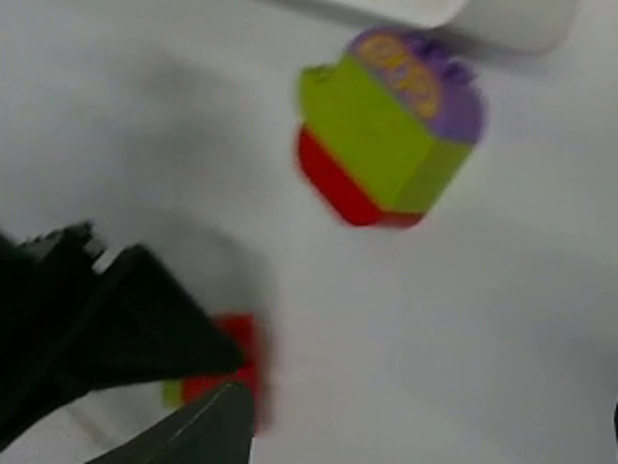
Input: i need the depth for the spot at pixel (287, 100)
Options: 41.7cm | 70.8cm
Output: 41.7cm
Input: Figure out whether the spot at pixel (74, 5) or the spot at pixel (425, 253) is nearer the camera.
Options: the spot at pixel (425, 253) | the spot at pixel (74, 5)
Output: the spot at pixel (425, 253)
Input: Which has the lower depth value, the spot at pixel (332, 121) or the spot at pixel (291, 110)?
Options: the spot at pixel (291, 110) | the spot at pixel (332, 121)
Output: the spot at pixel (332, 121)
